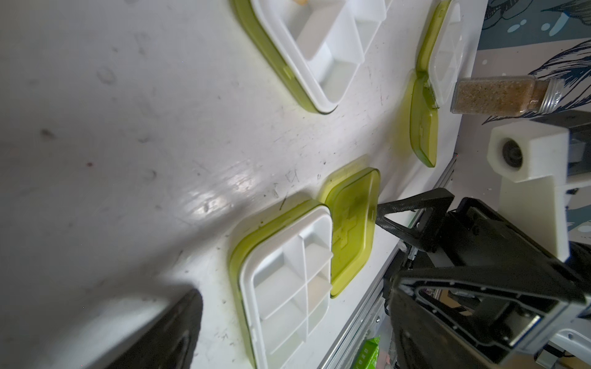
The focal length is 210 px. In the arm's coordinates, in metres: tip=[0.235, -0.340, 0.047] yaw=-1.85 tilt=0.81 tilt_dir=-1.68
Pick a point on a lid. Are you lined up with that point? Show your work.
Lid: at (351, 200)
Where the gripper would land if it went straight down: (256, 265)
Gap right in the image ≈ 0.090 m
Gap up in the image ≈ 0.008 m
Image right, in the arm's axes = (cos(yaw), sin(yaw)) = (cos(-1.85), sin(-1.85)) = (-0.276, -0.961)
Image up, in the arm's axes = (-sin(yaw), cos(yaw)) = (0.961, -0.276)
Move = gap right * image right + gap up * image up = 0.090 * (-0.276, -0.961) + 0.008 * (0.961, -0.276) = (-0.017, -0.089) m
Goal = tip + move = (0.235, -0.340) + (-0.017, -0.089) = (0.218, -0.429) m
Length of the move = sqrt((-0.017)^2 + (-0.089)^2) = 0.091 m
Lined up (within 0.02 m)? 0.091 >= 0.02, so no
